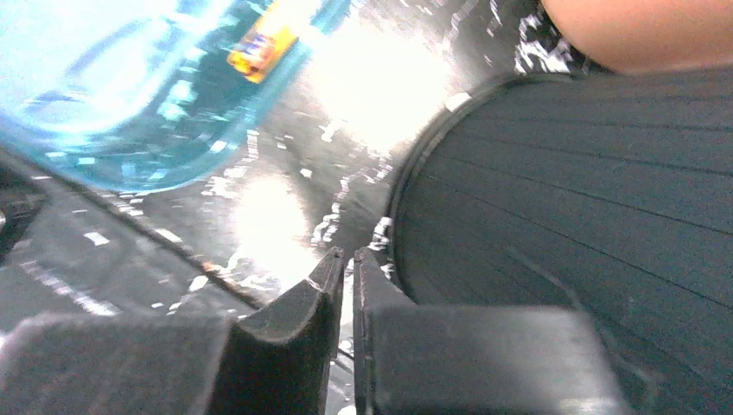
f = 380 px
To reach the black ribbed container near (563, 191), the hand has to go right.
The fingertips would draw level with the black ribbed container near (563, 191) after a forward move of 0.6 centimeters.
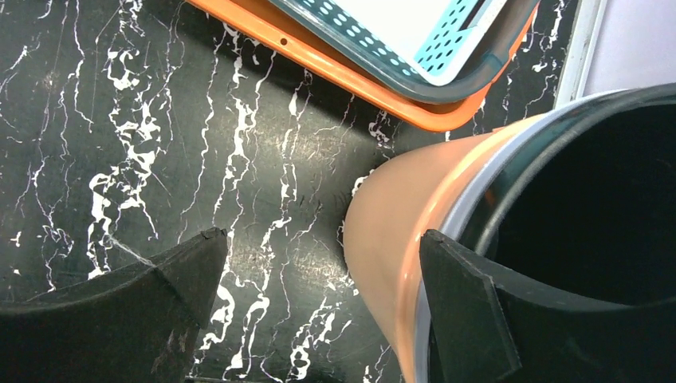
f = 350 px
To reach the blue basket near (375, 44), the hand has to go right.
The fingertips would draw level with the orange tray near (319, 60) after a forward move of 20.0 centimeters.
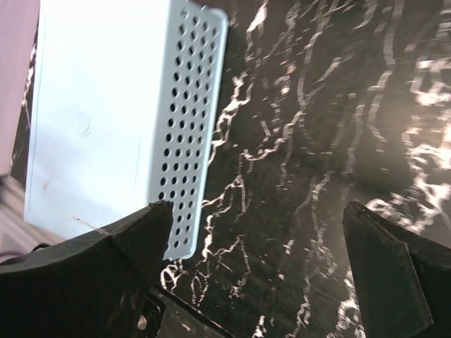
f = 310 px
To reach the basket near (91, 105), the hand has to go left.
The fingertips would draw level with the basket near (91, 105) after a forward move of 17.3 centimeters.
